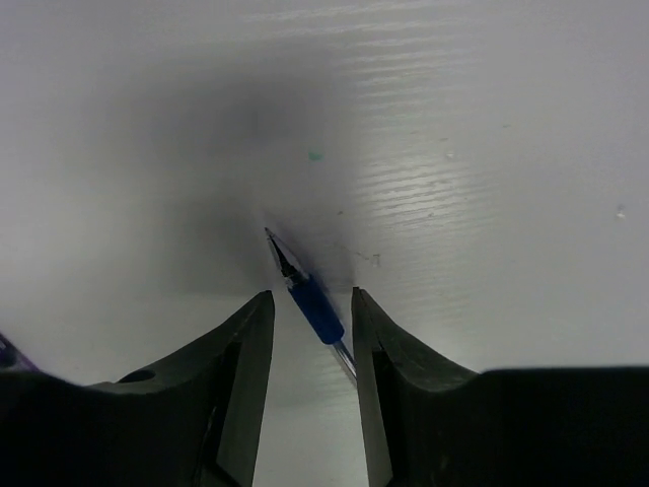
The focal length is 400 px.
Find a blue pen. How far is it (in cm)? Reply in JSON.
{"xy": [305, 289], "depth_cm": 14.9}
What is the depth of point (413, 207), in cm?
14.0
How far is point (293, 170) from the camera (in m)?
0.13
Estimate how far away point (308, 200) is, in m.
0.14
